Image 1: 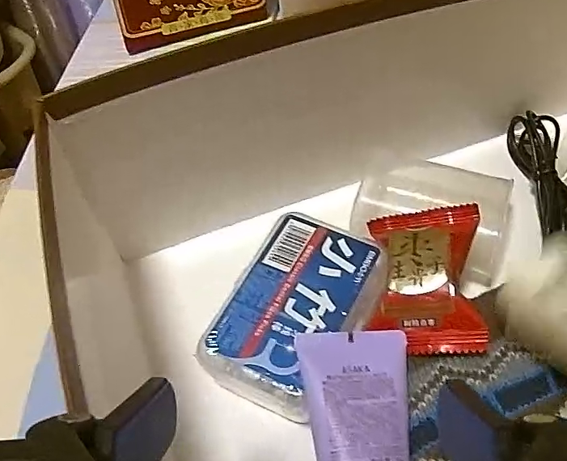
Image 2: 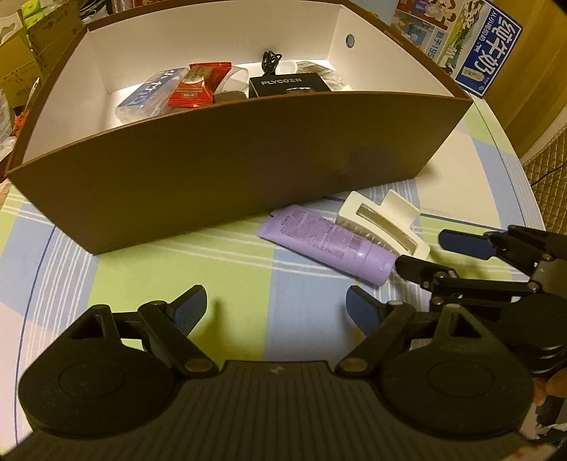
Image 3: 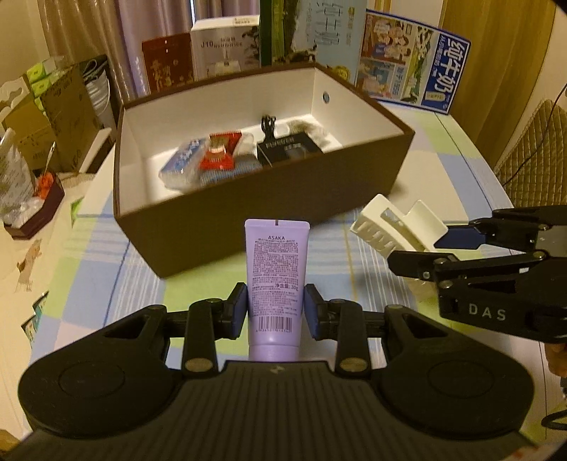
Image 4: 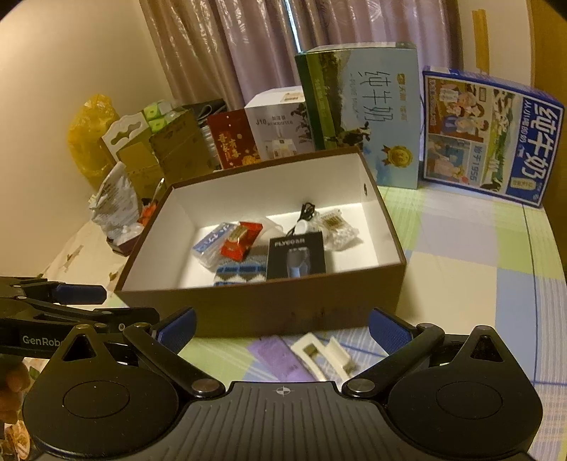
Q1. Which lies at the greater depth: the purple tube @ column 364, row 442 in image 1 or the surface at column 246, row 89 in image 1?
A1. the surface at column 246, row 89 in image 1

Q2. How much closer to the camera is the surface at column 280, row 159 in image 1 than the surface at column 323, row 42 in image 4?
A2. 71.8 centimetres

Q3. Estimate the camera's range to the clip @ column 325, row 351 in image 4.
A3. approximately 27.6 centimetres

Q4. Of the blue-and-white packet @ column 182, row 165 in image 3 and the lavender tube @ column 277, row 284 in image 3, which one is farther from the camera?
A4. the blue-and-white packet

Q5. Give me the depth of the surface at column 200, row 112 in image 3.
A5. approximately 39.5 centimetres

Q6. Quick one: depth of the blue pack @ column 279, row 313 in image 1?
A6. approximately 24.6 centimetres

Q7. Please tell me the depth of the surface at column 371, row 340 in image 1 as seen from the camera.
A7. approximately 23.2 centimetres

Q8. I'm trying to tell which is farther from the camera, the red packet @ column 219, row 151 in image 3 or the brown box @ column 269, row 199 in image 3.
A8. the red packet

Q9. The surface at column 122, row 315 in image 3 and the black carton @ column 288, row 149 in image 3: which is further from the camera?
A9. the black carton @ column 288, row 149 in image 3

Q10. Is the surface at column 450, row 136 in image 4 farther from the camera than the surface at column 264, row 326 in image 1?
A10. yes

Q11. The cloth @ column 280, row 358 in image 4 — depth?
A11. approximately 29.0 centimetres

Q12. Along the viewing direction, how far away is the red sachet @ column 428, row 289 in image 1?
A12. approximately 23.7 centimetres

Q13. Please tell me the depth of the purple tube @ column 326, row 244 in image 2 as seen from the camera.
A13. approximately 19.6 centimetres

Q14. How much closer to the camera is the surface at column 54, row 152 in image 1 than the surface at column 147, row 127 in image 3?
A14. 15.0 centimetres

